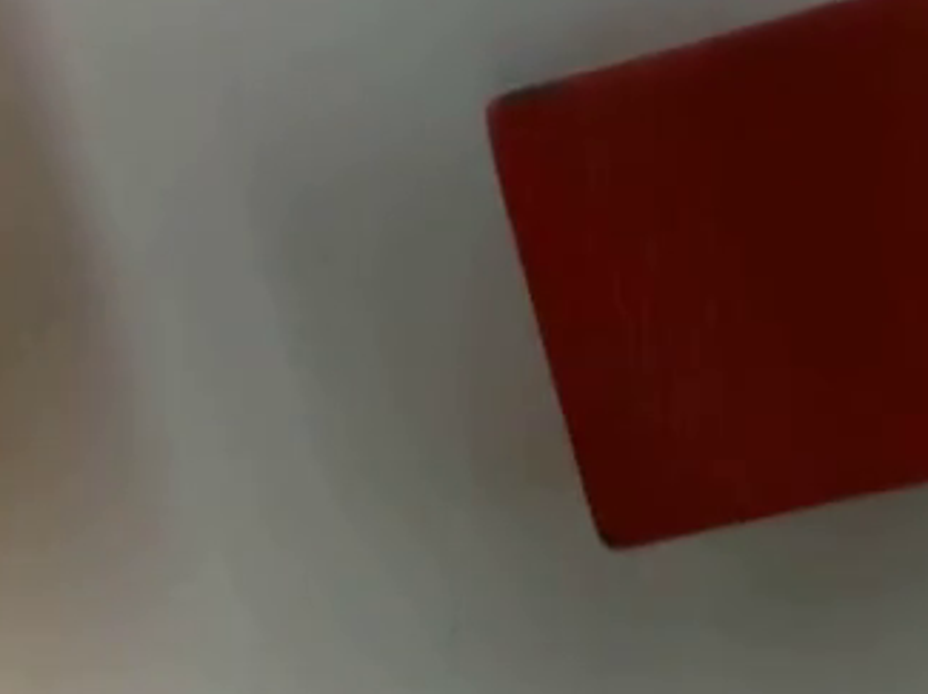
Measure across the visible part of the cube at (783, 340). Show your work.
True span ≈ 4.9 cm
Edge pixels: (709, 42), (824, 505)
Span in pixels = √((824 - 709)² + (505 - 42)²) = 477 px
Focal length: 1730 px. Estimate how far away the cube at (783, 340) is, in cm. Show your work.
Depth = focal length · true span / span in pixels = 1730 · 4.9 / 477 = 17.8 cm
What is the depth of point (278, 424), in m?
0.249
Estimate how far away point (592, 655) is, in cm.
24.6
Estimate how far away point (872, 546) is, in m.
0.235
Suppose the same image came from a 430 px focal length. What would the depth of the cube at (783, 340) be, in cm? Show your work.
Depth = focal length · true span / span in pixels = 430 · 4.9 / 477 = 4.4 cm
